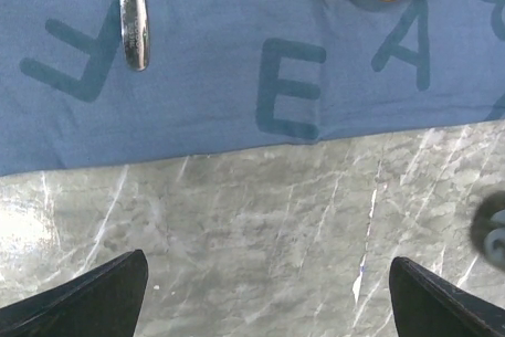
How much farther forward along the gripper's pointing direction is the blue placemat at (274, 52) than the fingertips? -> 6.3 inches
